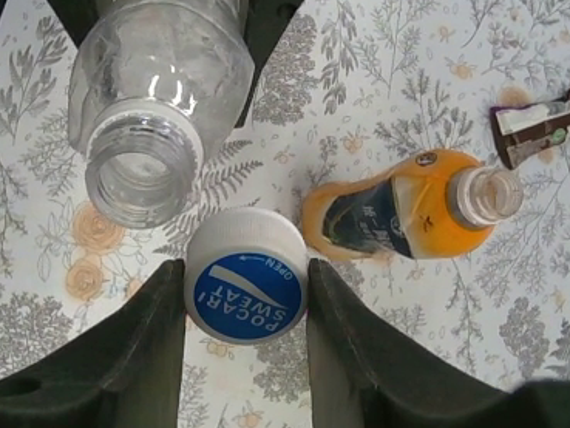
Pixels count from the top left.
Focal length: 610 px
Of the spot at pixel (6, 325) and the spot at pixel (342, 33), the shallower in depth is the spot at pixel (6, 325).
Along the camera's viewing axis, the spot at pixel (441, 319) is fifty-five centimetres out.
When the spot at pixel (142, 149) and the spot at pixel (352, 360) are compared by camera distance, the farther is the spot at pixel (142, 149).
Seen from the camera, the spot at pixel (414, 218) lies at a depth of thirty-five centimetres.
Seen from the camera, the spot at pixel (464, 176) lies at a depth of thirty-three centimetres.
